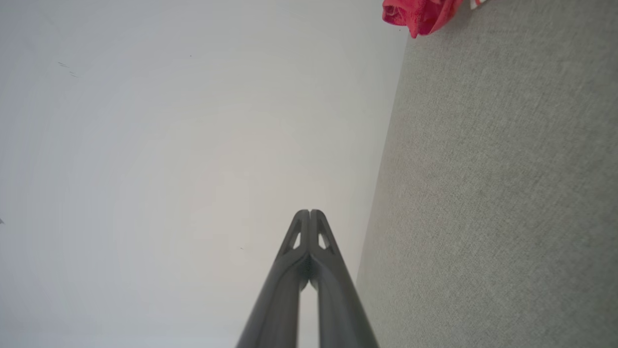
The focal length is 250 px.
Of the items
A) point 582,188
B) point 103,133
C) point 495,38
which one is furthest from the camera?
point 103,133

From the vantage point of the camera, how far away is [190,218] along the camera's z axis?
591 mm

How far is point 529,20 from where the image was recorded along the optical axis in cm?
13.4

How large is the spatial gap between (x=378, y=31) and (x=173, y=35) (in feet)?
1.31

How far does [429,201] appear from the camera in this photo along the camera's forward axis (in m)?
0.22

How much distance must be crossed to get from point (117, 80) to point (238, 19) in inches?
10.29

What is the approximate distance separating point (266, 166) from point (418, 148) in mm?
390

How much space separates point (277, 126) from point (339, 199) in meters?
0.24

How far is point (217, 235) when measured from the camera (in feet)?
2.02

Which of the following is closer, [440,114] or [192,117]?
[440,114]

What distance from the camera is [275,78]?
1.751 feet

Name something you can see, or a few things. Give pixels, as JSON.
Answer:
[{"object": "garment", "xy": [420, 13]}]

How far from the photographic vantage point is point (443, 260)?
19.4 cm

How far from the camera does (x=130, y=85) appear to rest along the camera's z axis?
48.4 cm

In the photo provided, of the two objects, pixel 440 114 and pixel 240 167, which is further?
pixel 240 167

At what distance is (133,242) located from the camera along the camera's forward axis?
59.1 centimetres

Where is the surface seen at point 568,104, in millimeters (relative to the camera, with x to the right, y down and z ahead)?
(122, -33, 112)

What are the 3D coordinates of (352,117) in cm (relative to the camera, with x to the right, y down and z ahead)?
(10.1, -13.1, 57.8)
